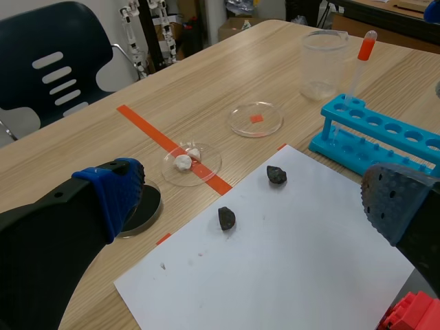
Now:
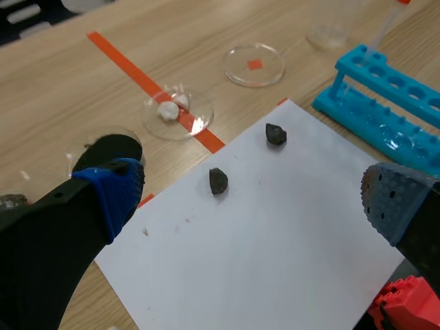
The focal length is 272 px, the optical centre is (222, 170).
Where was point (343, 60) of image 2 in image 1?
[326, 107]
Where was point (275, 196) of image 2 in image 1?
[278, 228]
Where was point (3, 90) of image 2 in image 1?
[50, 156]
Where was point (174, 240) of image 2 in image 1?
[188, 273]
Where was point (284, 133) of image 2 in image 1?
[284, 173]
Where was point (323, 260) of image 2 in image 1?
[327, 285]
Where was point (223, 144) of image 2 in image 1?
[231, 187]
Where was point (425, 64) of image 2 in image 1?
[410, 104]
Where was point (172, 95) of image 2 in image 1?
[186, 149]
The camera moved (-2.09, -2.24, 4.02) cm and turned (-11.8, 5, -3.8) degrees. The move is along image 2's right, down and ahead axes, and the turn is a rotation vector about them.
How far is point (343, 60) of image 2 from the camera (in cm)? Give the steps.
In image 1: (326, 107)
Lens distortion: small
With the camera's turn undone = (326, 107) rotated by (11.8, -5, 3.8) degrees = (312, 54)
Parallax in x = 312 - 343 = -31 px
Pixels from centre = 312 - 222 = 90 px
Depth = (focal length * move right - pixels from centre * move ahead) / parallax = (272 * (-2.09) - 90 * 4.02) / (-31) = (-568.48 - 361.8) / (-31) = -930.28 / (-31) = 30.0 cm
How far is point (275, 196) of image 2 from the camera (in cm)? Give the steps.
In image 1: (278, 228)
Lens distortion: small
With the camera's turn undone = (278, 228) rotated by (11.8, -5, 3.8) degrees = (251, 173)
Parallax in x = 251 - 275 = -24 px
Pixels from centre = 251 - 222 = 29 px
Depth = (focal length * move right - pixels from centre * move ahead) / parallax = (272 * (-2.09) - 29 * 4.02) / (-24) = (-568.48 - 116.58) / (-24) = -685.06 / (-24) = 28.5 cm
